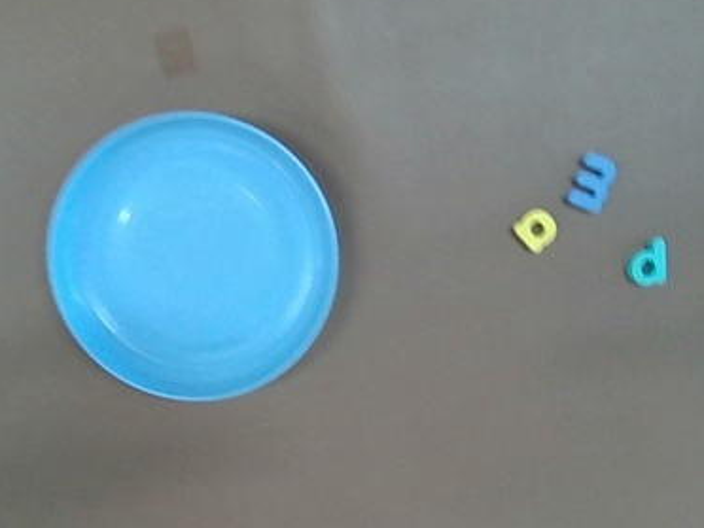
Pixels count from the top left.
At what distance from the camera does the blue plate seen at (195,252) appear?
Estimated at 51.9 centimetres.
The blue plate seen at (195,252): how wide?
It's about 19.7 centimetres across.
